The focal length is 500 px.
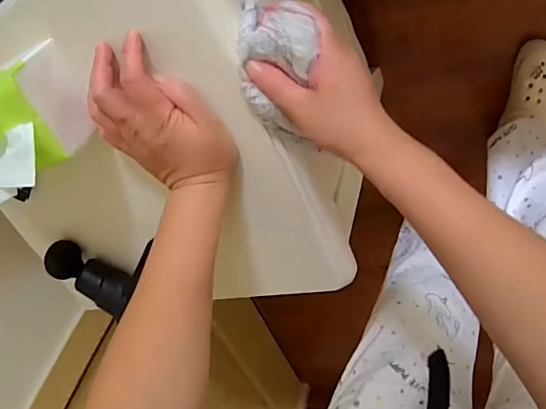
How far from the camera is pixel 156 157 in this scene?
378 millimetres

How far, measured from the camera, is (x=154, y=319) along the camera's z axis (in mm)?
315

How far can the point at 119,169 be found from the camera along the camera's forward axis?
1.510 feet

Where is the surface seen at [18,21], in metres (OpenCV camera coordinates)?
(-0.210, -0.168, 0.367)

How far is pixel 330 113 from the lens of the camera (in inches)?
12.73

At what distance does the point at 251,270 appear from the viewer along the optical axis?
0.498 meters

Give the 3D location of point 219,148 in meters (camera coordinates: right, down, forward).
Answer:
(-0.041, -0.044, 0.381)

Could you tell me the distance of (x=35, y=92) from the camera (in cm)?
36.7

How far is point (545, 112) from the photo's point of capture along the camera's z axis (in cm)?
71.1

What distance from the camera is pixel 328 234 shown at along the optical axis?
1.463 ft

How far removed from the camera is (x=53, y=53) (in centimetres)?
36.9
